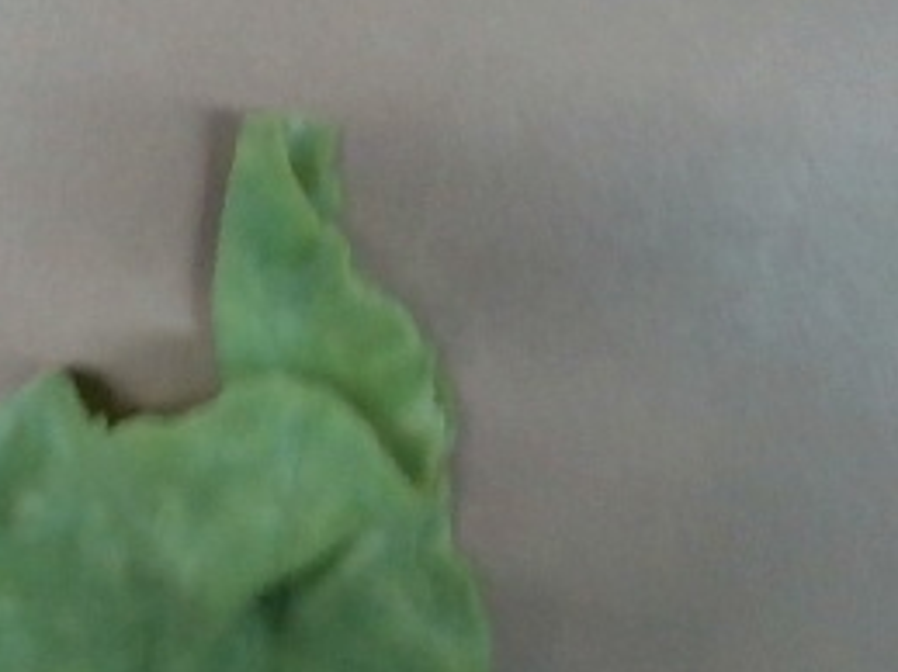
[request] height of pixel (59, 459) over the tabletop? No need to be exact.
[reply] Its height is 0 mm.
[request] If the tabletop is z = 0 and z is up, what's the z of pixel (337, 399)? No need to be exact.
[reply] It's 19 mm up.
